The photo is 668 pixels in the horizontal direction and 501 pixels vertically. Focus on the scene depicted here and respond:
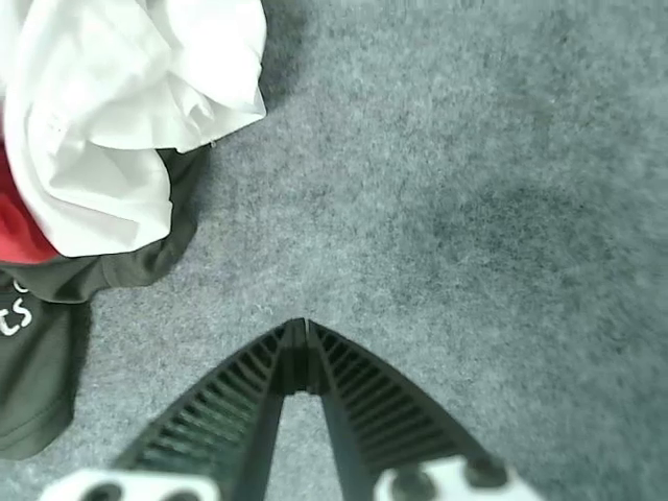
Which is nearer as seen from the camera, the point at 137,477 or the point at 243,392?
the point at 137,477

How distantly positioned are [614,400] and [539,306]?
0.05 metres

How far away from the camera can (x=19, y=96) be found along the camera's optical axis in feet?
0.49

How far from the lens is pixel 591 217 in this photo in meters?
0.21

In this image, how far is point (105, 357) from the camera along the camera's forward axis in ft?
0.80

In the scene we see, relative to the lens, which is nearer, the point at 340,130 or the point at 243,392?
the point at 243,392

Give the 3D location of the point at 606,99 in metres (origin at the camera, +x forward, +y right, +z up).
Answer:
(0.211, 0.122, 0.068)

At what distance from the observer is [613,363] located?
0.681 ft

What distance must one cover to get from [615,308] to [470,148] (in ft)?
0.31

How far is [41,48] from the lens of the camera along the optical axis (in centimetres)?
14.9

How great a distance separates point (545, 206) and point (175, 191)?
0.562 feet

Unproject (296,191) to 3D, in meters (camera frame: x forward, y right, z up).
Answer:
(0.231, -0.018, 0.030)

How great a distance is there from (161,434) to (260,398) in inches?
0.79

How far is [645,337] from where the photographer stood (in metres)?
0.21

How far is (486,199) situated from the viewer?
0.715 feet

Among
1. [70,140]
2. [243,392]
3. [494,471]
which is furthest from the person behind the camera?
[70,140]

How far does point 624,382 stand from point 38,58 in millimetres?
257

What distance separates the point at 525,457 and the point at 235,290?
6.04 inches

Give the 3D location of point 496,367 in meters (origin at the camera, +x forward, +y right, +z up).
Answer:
(0.214, 0.074, -0.052)

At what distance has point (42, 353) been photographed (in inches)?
8.91

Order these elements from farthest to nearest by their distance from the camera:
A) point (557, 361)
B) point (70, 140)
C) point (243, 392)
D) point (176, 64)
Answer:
1. point (557, 361)
2. point (176, 64)
3. point (70, 140)
4. point (243, 392)

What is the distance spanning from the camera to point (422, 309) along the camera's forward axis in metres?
0.22

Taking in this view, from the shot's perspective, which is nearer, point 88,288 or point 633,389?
point 633,389
